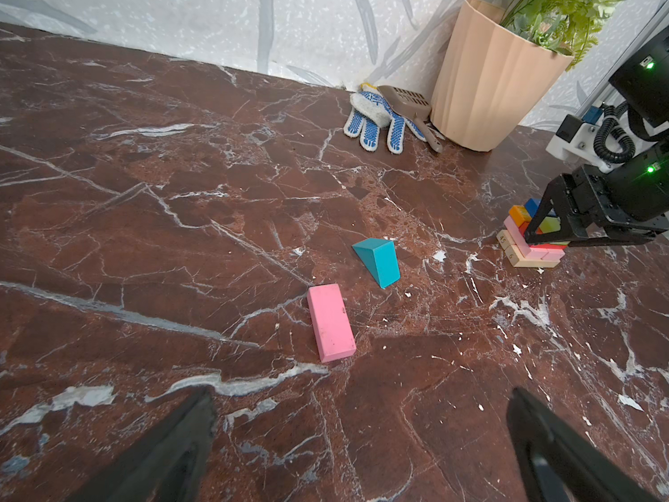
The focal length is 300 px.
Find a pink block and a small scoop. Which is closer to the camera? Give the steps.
Pink block: pixel (334, 337), depth ~ 25.6 cm
Small scoop: pixel (409, 104), depth ~ 56.1 cm
Comparison: 25.6 < 56.1
Closer: pink block
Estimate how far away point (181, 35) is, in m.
0.49
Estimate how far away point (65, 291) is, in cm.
22.9
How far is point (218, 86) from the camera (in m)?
0.46
